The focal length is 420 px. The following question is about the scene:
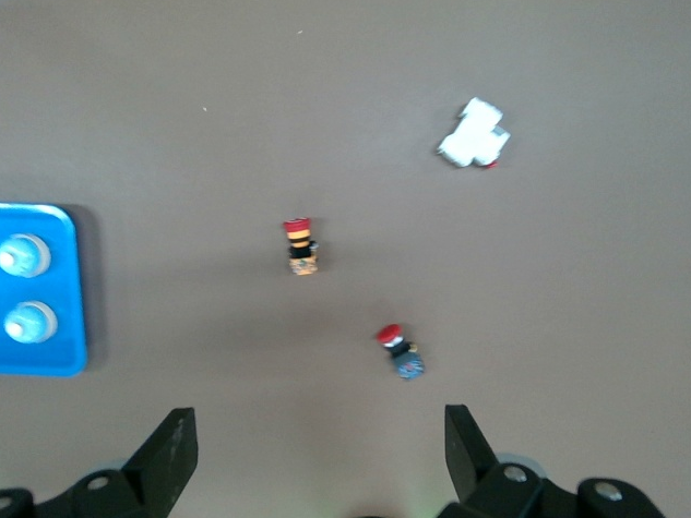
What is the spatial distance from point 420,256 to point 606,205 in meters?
0.26

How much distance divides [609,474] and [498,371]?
0.25 meters

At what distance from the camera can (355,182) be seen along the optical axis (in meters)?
0.59

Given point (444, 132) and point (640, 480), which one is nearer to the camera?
point (444, 132)

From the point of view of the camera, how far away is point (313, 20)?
562 millimetres

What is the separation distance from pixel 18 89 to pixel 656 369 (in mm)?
1013

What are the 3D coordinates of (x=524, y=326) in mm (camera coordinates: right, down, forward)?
(262, 99, 614)

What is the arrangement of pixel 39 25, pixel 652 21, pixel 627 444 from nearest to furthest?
pixel 652 21, pixel 39 25, pixel 627 444

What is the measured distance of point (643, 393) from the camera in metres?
0.62

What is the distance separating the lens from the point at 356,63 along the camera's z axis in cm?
56.7

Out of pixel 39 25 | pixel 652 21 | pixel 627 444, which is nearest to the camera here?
pixel 652 21

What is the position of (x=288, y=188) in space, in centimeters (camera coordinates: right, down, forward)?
(-8.1, -10.1, 60.4)

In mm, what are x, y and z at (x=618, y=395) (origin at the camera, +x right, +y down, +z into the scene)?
(408, 204, 622)

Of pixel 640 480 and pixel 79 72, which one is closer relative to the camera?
pixel 79 72

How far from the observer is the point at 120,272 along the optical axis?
645mm

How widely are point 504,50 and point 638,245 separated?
326 mm

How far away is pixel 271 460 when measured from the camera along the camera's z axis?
0.68 meters

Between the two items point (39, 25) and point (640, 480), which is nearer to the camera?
point (39, 25)

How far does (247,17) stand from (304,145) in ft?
0.60

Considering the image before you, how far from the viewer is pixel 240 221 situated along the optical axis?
61.7cm

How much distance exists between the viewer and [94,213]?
2.070 feet

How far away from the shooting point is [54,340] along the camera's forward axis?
0.67 meters

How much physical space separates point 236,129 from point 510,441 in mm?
621
